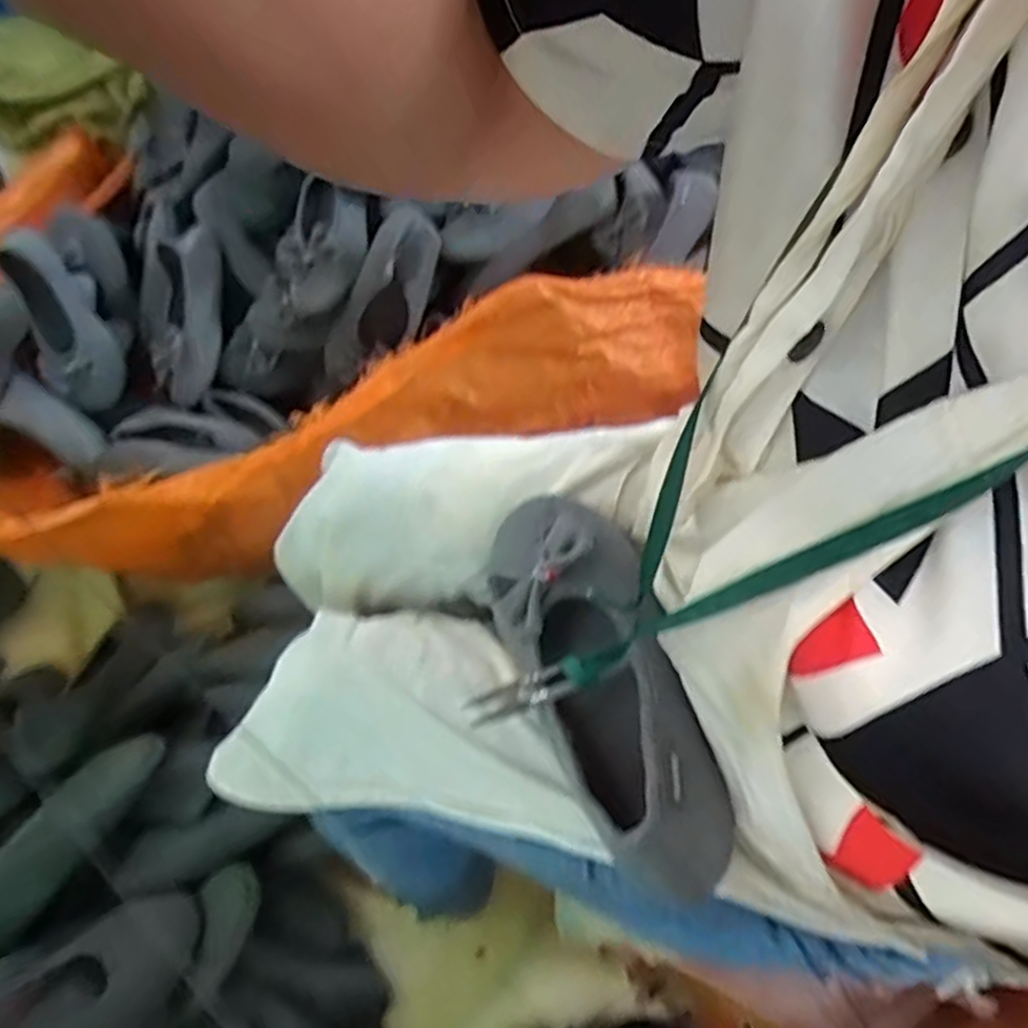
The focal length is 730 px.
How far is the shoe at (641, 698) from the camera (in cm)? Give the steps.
Opposite edges: (534, 499), (683, 900)
Real span across the view ~ 24.0 cm
Span in pixels = sqrt((683 - 534)**2 + (900 - 499)**2) = 428 px
Distance from the camera = focal length * real span / span in pixels = 730 * 24.0 / 428 = 40.9 cm
